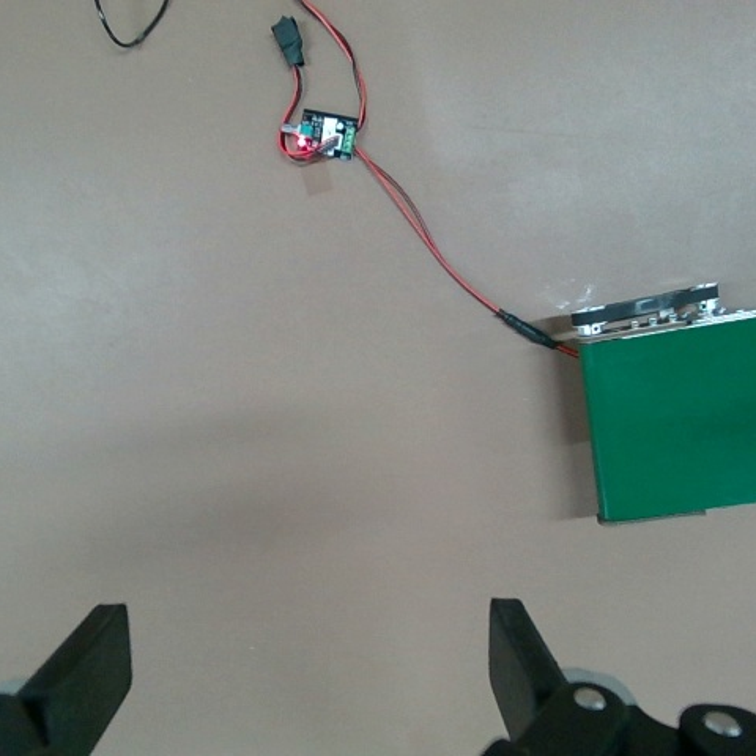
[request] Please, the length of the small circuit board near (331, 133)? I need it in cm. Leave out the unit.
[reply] 5
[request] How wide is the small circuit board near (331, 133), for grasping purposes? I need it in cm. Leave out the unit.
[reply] 3
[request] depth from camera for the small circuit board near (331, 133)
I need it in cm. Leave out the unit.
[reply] 52
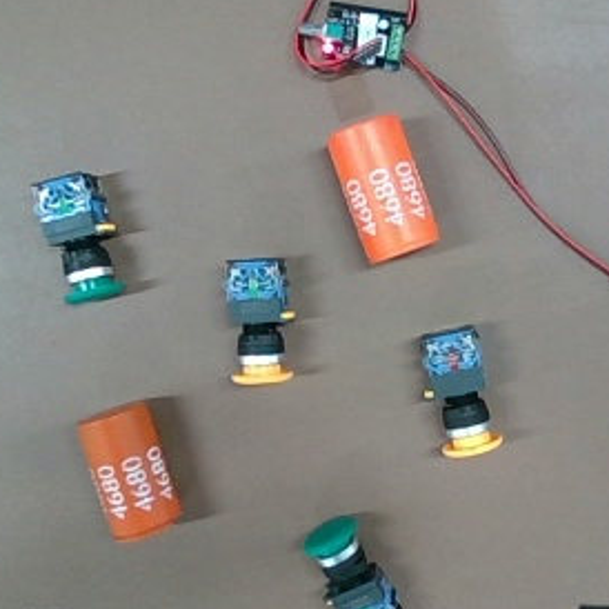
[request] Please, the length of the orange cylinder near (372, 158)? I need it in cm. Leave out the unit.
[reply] 8
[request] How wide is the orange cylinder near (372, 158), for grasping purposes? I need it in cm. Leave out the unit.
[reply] 4
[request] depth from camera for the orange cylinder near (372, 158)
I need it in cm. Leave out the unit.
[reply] 50
